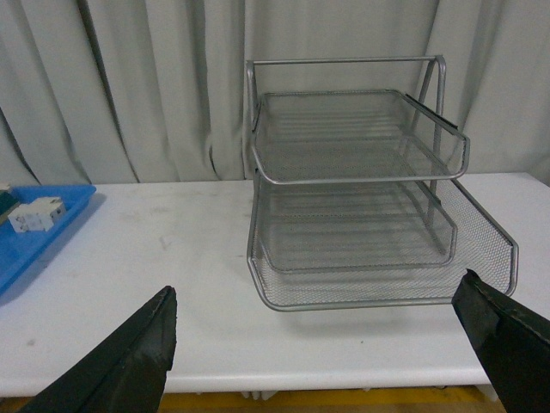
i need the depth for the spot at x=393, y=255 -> around 52.9 centimetres
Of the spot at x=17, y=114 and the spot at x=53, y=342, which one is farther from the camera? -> the spot at x=17, y=114
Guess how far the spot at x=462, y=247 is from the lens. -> around 41.9 centimetres
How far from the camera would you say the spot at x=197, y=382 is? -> around 36.9 centimetres
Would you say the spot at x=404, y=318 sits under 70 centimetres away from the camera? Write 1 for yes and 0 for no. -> 1
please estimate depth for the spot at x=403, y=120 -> around 66.9 centimetres
